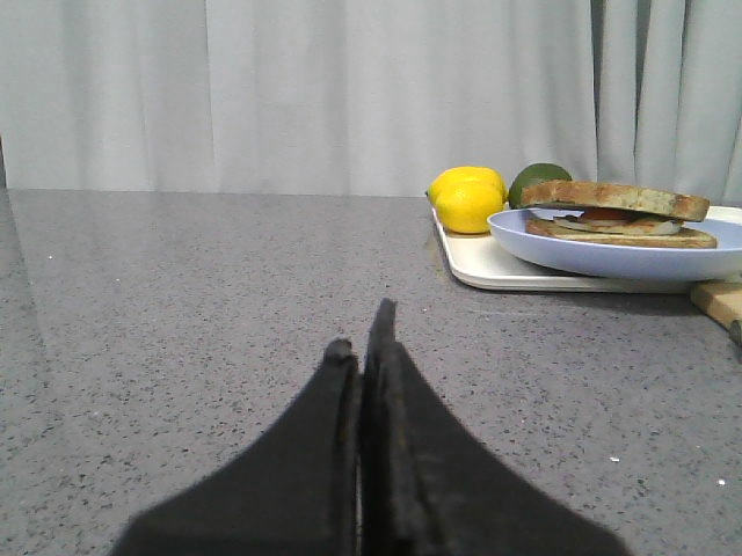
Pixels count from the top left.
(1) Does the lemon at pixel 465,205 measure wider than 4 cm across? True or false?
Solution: True.
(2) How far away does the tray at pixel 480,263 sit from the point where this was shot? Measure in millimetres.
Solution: Roughly 515 mm.
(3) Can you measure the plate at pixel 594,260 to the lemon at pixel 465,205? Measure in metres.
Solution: About 0.185 m apart.
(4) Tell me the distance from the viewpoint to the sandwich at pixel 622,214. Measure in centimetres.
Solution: The camera is 49.0 cm from the sandwich at pixel 622,214.
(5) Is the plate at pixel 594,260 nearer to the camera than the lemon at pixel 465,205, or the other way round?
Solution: The plate is closer.
